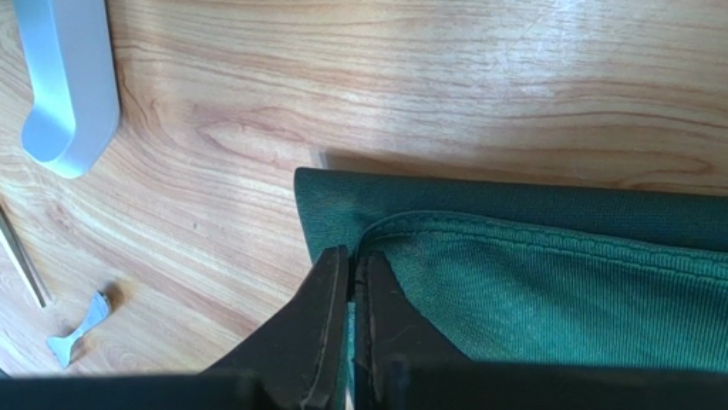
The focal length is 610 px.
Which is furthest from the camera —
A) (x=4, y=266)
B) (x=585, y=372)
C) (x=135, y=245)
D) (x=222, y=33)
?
(x=4, y=266)

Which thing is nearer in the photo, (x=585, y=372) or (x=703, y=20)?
(x=585, y=372)

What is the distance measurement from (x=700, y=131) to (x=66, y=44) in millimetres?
191

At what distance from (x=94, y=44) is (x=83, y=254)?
15.9cm

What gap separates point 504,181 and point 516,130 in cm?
1.4

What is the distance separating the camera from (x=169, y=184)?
24.2 cm

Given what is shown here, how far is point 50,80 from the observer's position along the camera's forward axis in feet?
0.715

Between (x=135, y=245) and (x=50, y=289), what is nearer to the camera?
(x=135, y=245)

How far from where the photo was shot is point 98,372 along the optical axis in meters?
0.419

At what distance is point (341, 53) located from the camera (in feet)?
0.519

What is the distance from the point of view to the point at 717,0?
10.4 cm

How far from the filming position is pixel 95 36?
21.1 cm

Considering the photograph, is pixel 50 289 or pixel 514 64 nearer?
pixel 514 64

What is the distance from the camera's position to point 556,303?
0.149 metres

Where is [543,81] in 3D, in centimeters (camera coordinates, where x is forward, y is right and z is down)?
(12.9, 3.8, -2.6)

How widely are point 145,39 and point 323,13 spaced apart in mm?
82

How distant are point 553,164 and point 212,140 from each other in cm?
12.1

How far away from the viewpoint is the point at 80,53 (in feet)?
0.688

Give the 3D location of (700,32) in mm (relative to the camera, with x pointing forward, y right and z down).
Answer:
(108, 59, -31)

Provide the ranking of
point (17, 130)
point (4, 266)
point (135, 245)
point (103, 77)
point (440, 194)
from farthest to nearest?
point (4, 266)
point (17, 130)
point (135, 245)
point (103, 77)
point (440, 194)

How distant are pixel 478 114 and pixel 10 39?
9.00 inches

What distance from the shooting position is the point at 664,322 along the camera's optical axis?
0.134 metres

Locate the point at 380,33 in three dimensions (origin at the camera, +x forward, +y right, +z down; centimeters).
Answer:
(14.8, 0.4, -4.2)
